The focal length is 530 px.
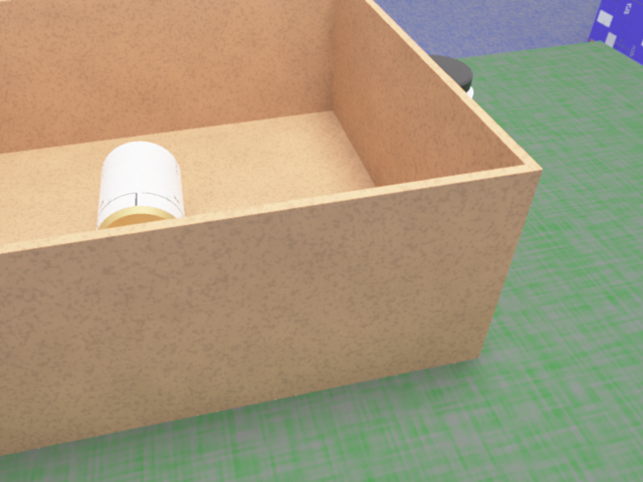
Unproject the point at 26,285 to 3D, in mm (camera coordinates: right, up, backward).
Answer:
(-147, -22, -258)

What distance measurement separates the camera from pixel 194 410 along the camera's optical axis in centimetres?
36.3

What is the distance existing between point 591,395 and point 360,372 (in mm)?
163

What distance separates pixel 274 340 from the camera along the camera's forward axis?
1.099ft

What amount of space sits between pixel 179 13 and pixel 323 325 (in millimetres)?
404

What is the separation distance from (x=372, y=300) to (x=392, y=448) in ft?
0.336

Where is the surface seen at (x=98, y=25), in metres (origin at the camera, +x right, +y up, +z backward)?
(-0.234, 0.227, -0.550)

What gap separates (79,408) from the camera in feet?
1.086

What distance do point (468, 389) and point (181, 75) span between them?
456mm

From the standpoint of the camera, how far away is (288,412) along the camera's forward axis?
0.372 m

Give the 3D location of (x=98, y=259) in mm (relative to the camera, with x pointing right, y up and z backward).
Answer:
(-110, -9, -259)

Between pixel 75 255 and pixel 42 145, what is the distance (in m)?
0.438

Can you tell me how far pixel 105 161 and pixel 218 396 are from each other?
10.19 inches

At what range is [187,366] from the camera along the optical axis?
1.083ft

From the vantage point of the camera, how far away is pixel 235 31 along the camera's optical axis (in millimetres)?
592

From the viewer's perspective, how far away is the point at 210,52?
60.0 centimetres

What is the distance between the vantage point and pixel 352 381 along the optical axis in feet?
1.270

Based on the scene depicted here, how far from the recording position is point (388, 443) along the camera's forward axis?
356mm
